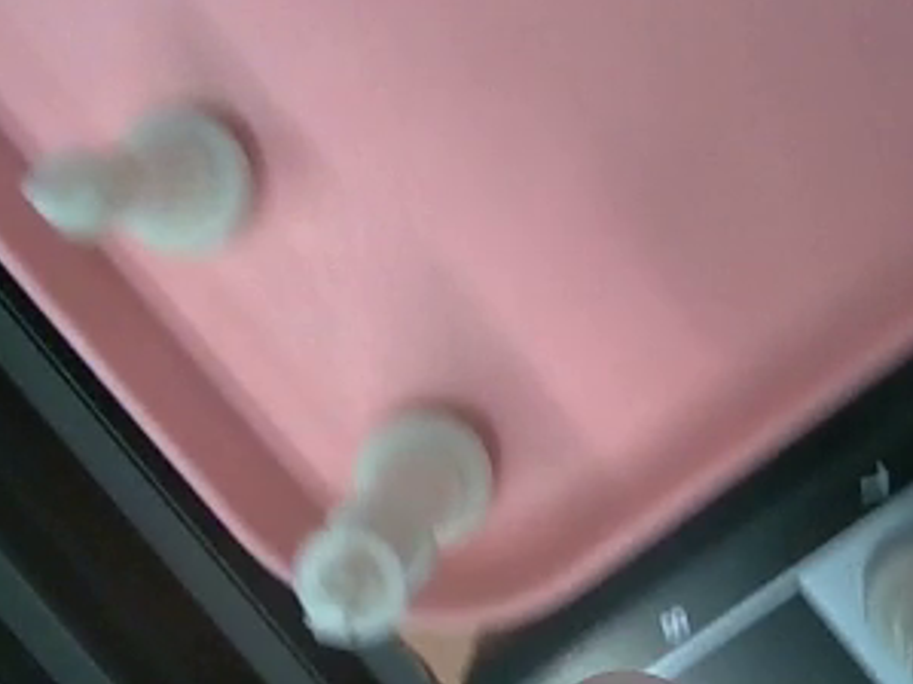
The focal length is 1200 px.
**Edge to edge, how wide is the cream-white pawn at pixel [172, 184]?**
About 0.015 meters.

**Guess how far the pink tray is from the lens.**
About 0.152 meters.

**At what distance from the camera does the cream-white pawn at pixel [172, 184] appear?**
About 0.153 meters.

